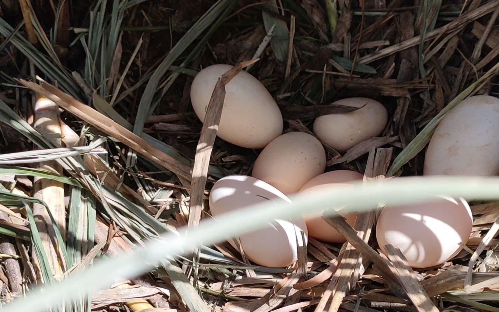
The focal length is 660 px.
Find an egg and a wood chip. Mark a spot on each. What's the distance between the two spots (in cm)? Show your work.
Egg: pixel (268, 237), depth ≈ 34.6 cm
Wood chip: pixel (208, 142), depth ≈ 35.2 cm
Difference in the image plane ≈ 5.9 cm
Depth difference = 35.2 - 34.6 = 0.6 cm
Distance = √(difference in the image plane² + depth difference²) = √(5.9² + 0.6²) = 5.9 cm
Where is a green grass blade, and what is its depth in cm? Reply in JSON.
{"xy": [75, 228], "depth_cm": 34.3}
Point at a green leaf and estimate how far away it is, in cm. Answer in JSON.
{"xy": [356, 67], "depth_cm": 41.2}
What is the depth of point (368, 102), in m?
0.397
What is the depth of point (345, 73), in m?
0.411
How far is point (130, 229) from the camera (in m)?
0.351
